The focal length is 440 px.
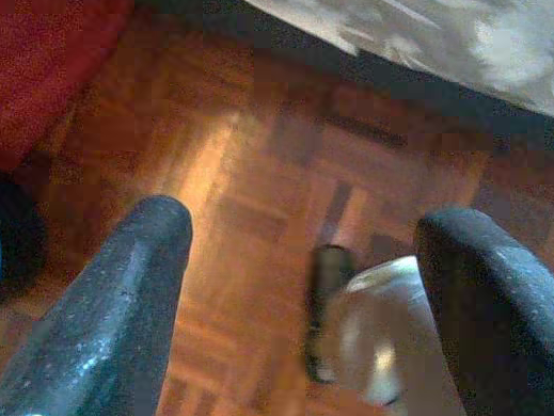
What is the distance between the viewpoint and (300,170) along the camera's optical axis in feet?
2.15

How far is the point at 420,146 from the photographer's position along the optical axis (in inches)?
25.37

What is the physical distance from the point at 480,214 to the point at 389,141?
580 mm

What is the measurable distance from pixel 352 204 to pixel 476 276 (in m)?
0.58

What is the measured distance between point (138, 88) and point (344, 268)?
0.43 metres

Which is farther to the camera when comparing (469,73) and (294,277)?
(294,277)

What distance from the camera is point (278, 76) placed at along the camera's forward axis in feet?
2.16

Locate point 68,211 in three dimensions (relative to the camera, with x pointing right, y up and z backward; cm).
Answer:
(-33.9, -0.6, -69.5)

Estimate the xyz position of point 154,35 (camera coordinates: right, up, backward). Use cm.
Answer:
(-19.6, 27.5, -67.6)

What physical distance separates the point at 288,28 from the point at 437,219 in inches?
18.15

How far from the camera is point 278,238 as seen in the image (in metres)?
0.66

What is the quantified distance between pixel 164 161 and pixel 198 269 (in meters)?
0.18

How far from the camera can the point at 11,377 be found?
54mm

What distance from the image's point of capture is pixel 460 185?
0.64 m

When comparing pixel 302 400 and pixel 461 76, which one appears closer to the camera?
pixel 461 76

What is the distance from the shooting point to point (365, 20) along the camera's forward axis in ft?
1.30

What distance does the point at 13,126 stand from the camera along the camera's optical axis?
22.68 inches

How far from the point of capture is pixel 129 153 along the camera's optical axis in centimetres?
68.3

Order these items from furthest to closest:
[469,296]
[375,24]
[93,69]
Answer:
[93,69] > [375,24] > [469,296]

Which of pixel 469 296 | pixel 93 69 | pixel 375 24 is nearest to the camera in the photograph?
pixel 469 296

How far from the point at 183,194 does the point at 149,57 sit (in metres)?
0.23

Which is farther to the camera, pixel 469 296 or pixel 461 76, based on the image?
pixel 461 76

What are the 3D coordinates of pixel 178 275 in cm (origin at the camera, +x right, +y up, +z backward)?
(-2.0, -1.4, -8.9)
